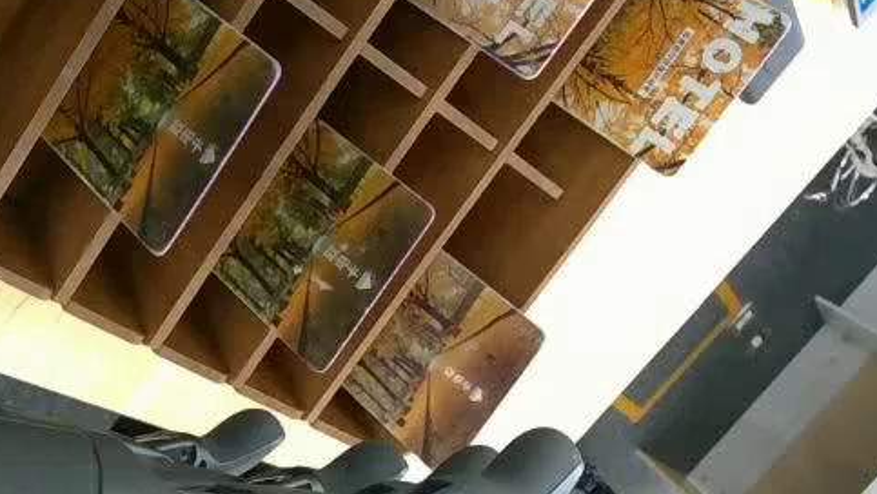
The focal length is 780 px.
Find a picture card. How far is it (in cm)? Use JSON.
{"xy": [178, 79], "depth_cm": 18.2}
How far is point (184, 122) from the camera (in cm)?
18.0
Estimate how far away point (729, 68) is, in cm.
20.3
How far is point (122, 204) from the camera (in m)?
0.186
